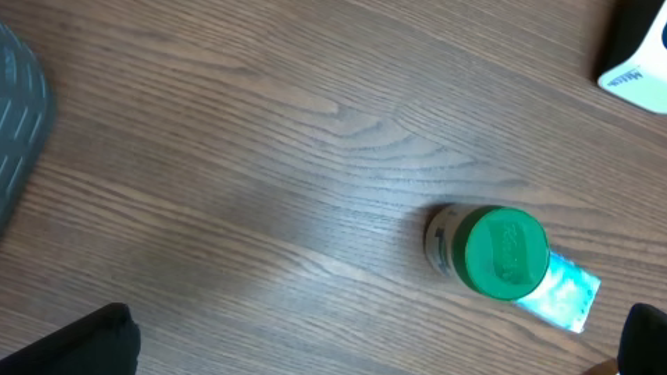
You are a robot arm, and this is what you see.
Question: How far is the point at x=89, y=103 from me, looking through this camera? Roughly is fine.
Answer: 35 centimetres

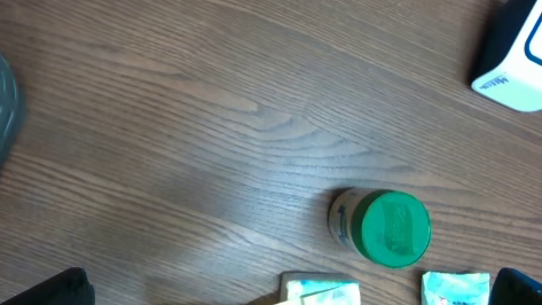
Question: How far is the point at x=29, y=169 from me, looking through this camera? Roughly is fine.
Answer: 34 centimetres

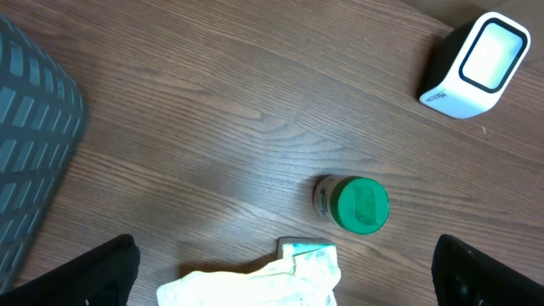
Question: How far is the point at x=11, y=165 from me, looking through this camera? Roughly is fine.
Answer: 21 centimetres

